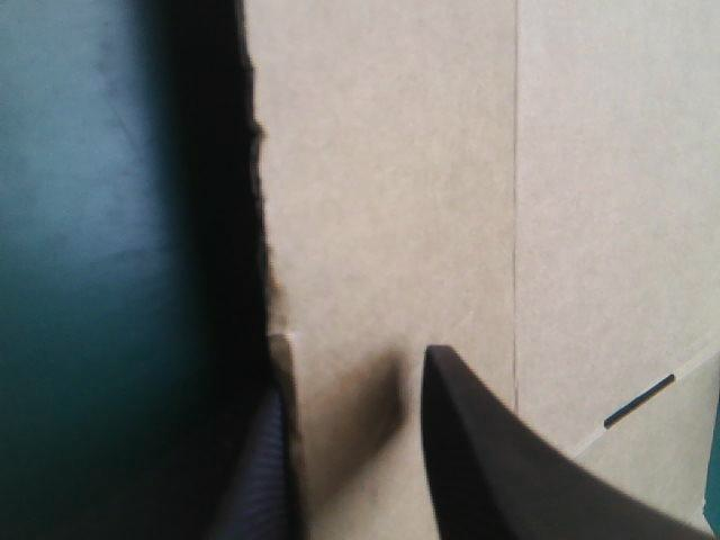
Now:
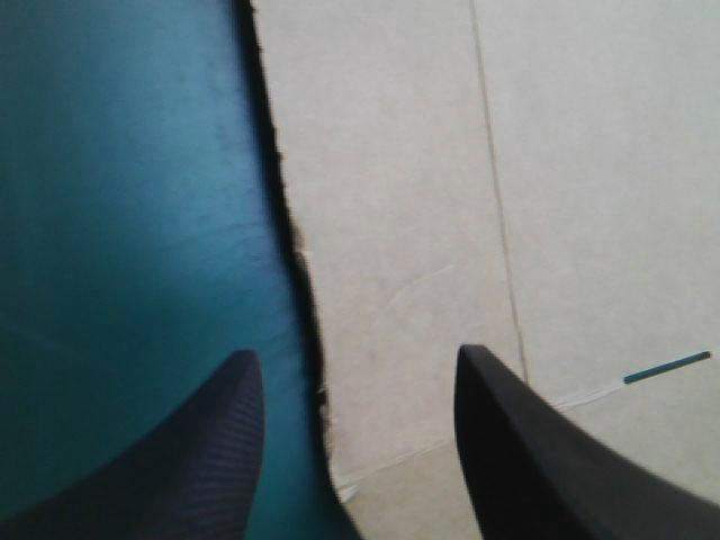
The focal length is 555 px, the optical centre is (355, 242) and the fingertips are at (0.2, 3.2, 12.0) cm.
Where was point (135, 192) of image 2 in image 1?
out of view
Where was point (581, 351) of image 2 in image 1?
[571, 396]
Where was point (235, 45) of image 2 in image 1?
out of view
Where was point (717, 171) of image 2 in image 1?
[706, 167]
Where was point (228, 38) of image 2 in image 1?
out of view
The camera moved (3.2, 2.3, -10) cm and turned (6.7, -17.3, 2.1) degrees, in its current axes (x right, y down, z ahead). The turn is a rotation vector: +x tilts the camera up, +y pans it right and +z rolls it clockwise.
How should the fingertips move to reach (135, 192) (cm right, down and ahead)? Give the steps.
Same point in image 1: out of view, so can't triangulate
Estimated depth ≈ 19.6 cm
Right of the camera = (x - centre x) · depth / focal length = (135 - 355) · 19.6 / 555 = -7.8 cm
Down from the camera = (y - centre y) · depth / focal length = (192 - 242) · 19.6 / 555 = -1.8 cm
Offset = (right, down, depth) - fingertips = (-7.8, -1.8, 19.6) - (0.2, 3.2, 12.0) = (-8.0, -5.0, 7.6) cm
Would closing now pinch that exact spot? no
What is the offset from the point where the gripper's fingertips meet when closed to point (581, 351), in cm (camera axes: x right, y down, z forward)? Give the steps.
Same point in image 1: (571, 396)
Lens distortion: small
Without the rotation = (571, 396) rotated by (-6.7, 17.3, -2.1) degrees = (823, 495)
Parallax in x = 823 - 581 = 242 px
Pixels from centre = 823 - 355 = 468 px
Depth = (focal length · move right - pixels from centre · move ahead) / parallax = (555 · 3.2 - 468 · (-10)) / 242 = (1776 - (-4680)) / 242 = 6456 / 242 = 26.7 cm
Right of the camera ≈ 10.7 cm
Down from the camera ≈ 5.2 cm
Offset = (right, down, depth) - fingertips = (10.7, 5.2, 26.7) - (0.2, 3.2, 12.0) = (10.5, 2.0, 14.7) cm
Would closing now pinch that exact spot? no
